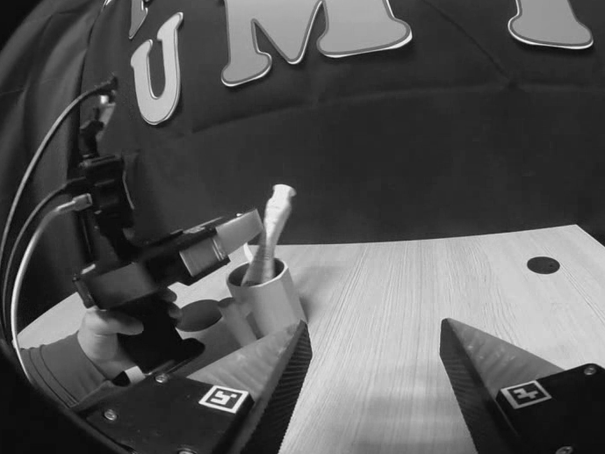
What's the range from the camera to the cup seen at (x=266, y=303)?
310 mm
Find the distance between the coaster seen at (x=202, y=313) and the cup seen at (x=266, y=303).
191 mm
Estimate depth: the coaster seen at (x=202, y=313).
433 mm
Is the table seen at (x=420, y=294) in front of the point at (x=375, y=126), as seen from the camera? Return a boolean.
true
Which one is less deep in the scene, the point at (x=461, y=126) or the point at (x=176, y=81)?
the point at (x=461, y=126)
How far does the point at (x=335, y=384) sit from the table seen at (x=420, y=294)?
184 mm
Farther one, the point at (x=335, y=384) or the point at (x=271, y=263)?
the point at (x=271, y=263)
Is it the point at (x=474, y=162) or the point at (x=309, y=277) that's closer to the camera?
the point at (x=474, y=162)
